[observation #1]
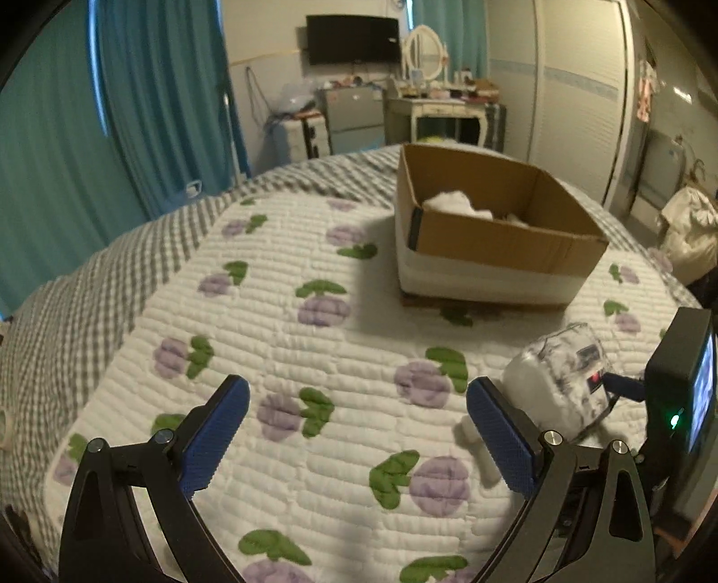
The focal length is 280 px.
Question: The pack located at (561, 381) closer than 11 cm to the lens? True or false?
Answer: false

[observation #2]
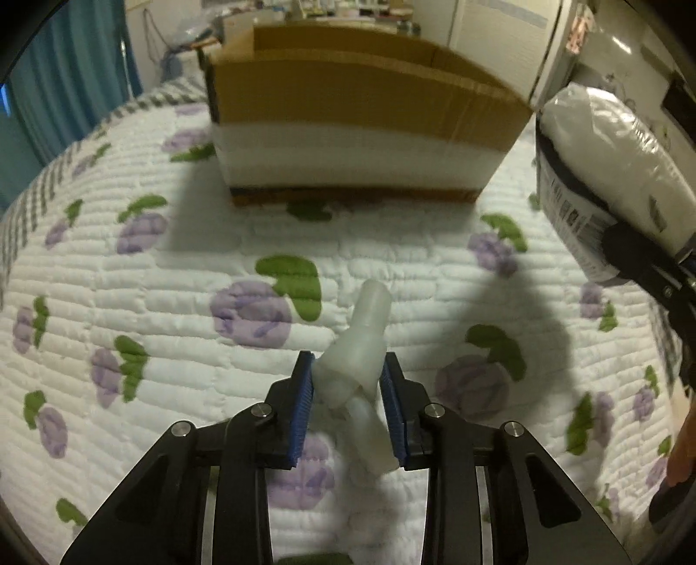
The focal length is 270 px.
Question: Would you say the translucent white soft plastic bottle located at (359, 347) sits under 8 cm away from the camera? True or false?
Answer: false

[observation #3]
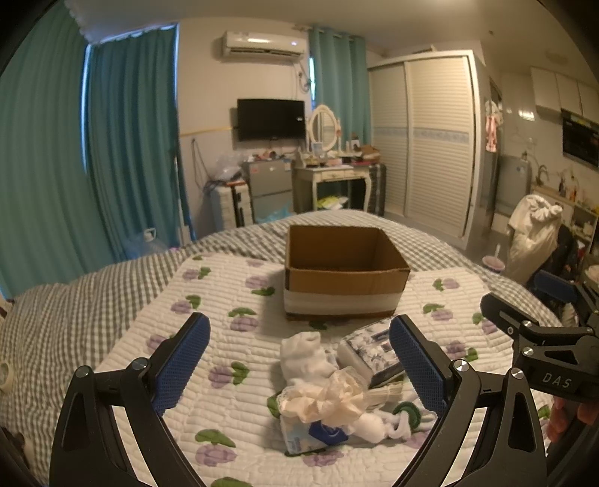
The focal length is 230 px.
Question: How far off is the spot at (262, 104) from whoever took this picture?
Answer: Estimated at 191.2 cm.

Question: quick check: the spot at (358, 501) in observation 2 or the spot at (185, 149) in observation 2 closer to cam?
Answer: The nearer one is the spot at (358, 501) in observation 2.

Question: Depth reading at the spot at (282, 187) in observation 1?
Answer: Estimated at 42.7 cm.

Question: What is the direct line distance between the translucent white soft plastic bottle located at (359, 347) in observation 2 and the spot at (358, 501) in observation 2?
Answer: Best guess: 8.1 cm.

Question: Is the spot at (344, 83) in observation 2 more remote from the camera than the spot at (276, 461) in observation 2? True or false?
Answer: true

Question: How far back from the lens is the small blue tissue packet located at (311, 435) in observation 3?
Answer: The depth is 20.1 cm.

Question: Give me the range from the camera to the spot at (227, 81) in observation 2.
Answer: About 9.3 cm from the camera.

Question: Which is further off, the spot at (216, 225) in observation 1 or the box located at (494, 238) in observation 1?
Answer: The spot at (216, 225) in observation 1.

